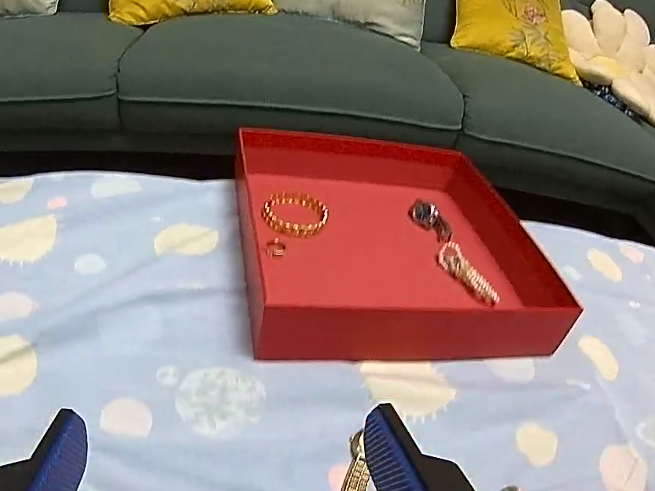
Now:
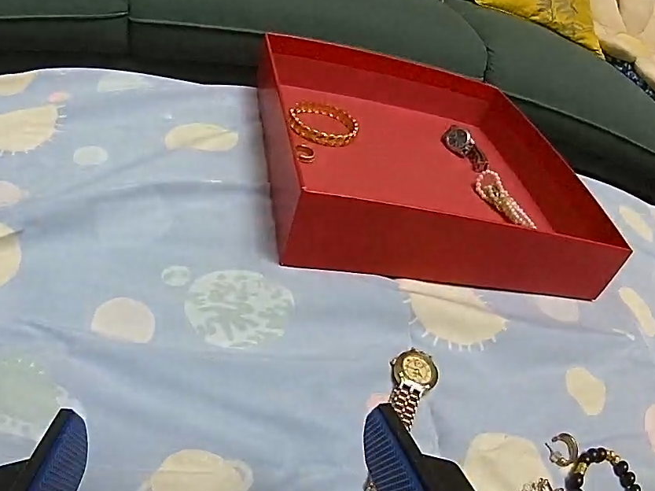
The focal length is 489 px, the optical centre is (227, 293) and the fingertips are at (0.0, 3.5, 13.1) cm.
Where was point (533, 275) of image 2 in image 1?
[488, 343]
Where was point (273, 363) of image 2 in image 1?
[250, 447]
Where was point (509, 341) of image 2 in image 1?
[460, 408]
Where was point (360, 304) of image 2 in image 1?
[323, 391]
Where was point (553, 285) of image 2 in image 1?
[508, 349]
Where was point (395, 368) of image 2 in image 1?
[353, 443]
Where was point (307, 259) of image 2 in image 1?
[277, 352]
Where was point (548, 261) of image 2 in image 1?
[502, 330]
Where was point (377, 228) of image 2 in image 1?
[340, 319]
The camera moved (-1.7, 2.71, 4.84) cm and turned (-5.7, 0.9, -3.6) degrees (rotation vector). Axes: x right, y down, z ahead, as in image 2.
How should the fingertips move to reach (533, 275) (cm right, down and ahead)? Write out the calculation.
Same point in image 1: (488, 343)
Lens distortion: too large to triangulate
Depth ≈ 25.7 cm
Right of the camera ≈ 18.7 cm
Down from the camera ≈ -1.1 cm
From the fingertips = (right, down, depth) - fingertips = (18.7, -1.1, 25.7) - (0.0, 3.5, 13.1) = (18.7, -4.6, 12.6) cm
Between the fingers? no
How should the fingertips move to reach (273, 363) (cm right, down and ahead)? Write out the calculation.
Same point in image 1: (250, 447)
Lens distortion: small
With the camera's turn undone = (250, 447) rotated by (5.7, -0.9, 3.6) degrees = (234, 396)
Shift in x = 234 - 273 = -39 px
Pixels from centre = 234 - 227 = 7 px
Depth = (focal length · move right - pixels from centre · move ahead) / shift = (489 · (-1.7) - 7 · 4.84) / (-39) = (-831.3 - 33.88) / (-39) = -865.18 / (-39) = 22.2 cm
Right of the camera = (x - centre x) · depth / focal length = (273 - 227) · 22.2 / 489 = 2.1 cm
Down from the camera = (y - centre y) · depth / focal length = (363 - 293) · 22.2 / 489 = 3.2 cm
From the fingertips = (right, down, depth) - fingertips = (2.1, 3.2, 22.2) - (0.0, 3.5, 13.1) = (2.1, -0.3, 9.1) cm
Between the fingers? no
